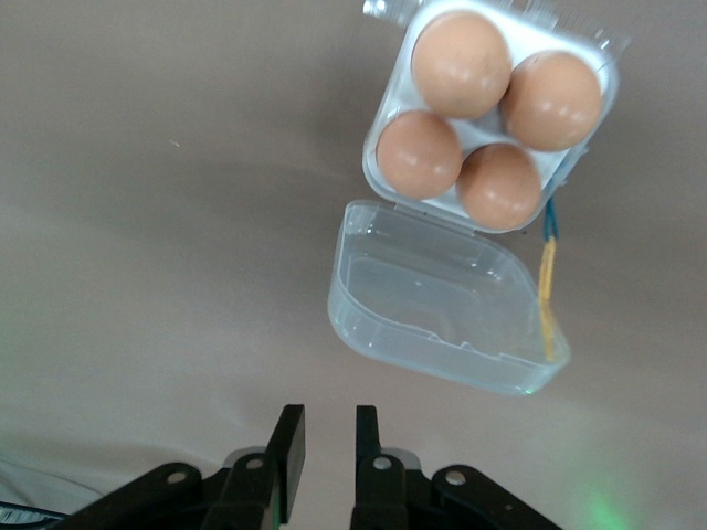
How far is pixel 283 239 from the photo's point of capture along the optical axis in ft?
0.97

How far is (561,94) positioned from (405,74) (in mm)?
70

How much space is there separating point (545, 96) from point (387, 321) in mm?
119

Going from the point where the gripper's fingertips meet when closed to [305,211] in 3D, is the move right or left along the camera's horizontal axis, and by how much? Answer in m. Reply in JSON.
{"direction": "left", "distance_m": 0.024}

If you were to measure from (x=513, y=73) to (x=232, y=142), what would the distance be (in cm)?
15.9

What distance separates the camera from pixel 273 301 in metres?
0.33

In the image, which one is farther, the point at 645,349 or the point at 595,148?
the point at 645,349

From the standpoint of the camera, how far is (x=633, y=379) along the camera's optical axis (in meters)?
0.36

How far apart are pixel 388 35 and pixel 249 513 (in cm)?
21.8

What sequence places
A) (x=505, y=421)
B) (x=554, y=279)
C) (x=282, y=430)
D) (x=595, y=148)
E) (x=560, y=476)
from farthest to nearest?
(x=560, y=476) > (x=505, y=421) > (x=554, y=279) > (x=595, y=148) > (x=282, y=430)

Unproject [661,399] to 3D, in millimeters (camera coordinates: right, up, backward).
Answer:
(268, -114, -374)

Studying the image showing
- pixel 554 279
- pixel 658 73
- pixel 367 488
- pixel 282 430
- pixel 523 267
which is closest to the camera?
pixel 367 488

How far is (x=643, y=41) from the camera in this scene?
0.21 m

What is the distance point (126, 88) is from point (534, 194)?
22.9 centimetres

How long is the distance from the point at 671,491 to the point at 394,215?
1.540 feet

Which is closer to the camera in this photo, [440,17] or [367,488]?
[367,488]

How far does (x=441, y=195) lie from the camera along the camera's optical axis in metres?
0.23

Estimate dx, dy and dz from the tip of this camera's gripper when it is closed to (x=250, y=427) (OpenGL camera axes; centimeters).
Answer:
(-9.8, -9.8, -26.9)

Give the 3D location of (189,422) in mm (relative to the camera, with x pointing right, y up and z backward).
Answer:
(-170, -155, -433)

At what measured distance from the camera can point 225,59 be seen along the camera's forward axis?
228 mm

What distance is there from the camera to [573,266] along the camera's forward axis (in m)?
0.30

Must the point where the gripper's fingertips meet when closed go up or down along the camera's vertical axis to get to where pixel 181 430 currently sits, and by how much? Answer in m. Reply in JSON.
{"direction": "down", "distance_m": 0.104}

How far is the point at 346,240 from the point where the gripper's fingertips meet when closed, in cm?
12.0

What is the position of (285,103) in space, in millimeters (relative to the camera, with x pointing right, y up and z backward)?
(-40, 94, -240)

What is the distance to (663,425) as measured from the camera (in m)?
0.40

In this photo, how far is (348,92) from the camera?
0.23m

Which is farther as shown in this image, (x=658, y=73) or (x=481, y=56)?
(x=658, y=73)
